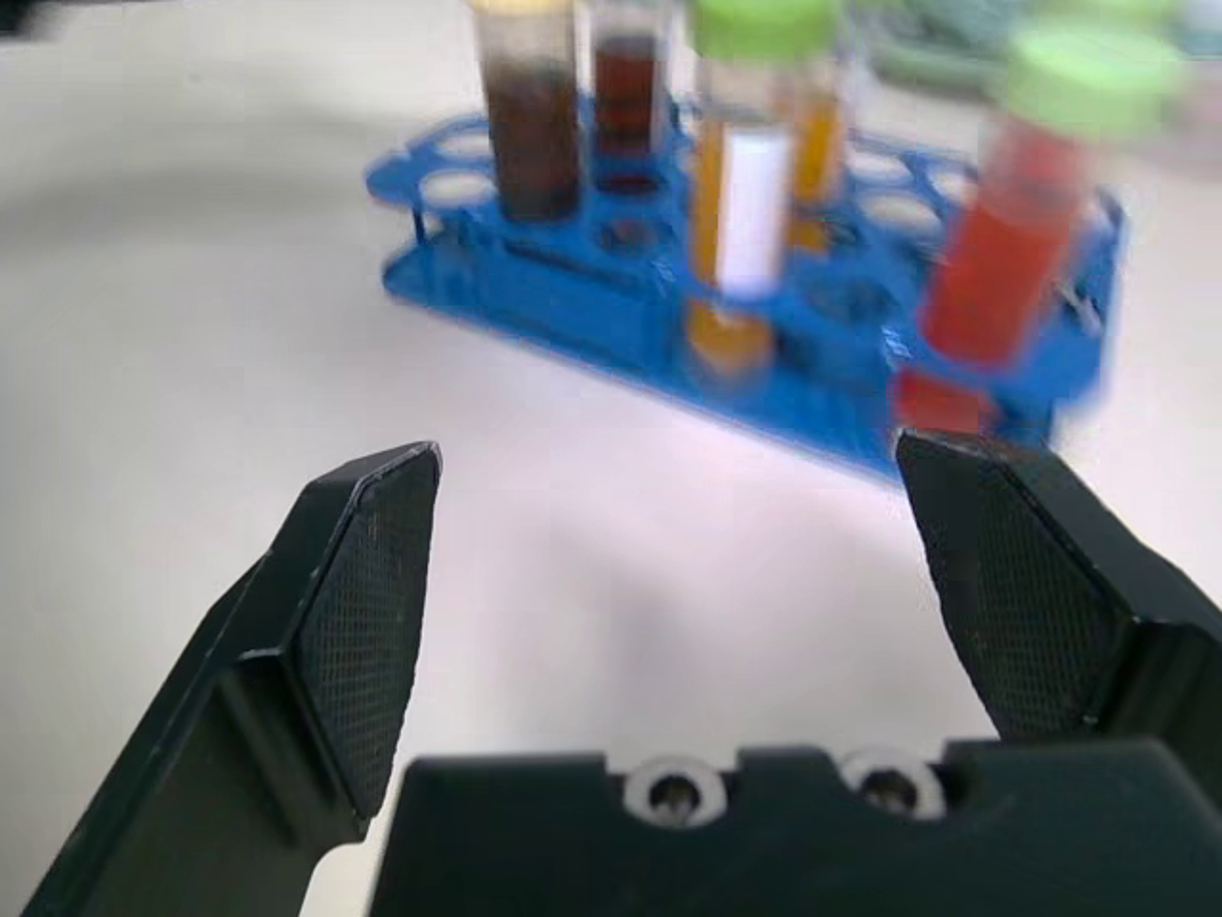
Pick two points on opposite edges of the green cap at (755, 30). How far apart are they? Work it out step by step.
Actual span ≈ 3.3 cm
Opposite edges: (694, 30), (835, 30)
Span in pixels = 835 − 694 = 141 px
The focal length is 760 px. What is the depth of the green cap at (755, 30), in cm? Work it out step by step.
Distance = focal length × actual span ÷ span in pixels = 760 × 3.3 ÷ 141 = 17.8 cm
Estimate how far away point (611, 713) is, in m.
0.169
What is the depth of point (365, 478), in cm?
8.0
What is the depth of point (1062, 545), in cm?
6.9
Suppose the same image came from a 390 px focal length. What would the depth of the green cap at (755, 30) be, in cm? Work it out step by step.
Distance = focal length × actual span ÷ span in pixels = 390 × 3.3 ÷ 141 = 9.1 cm
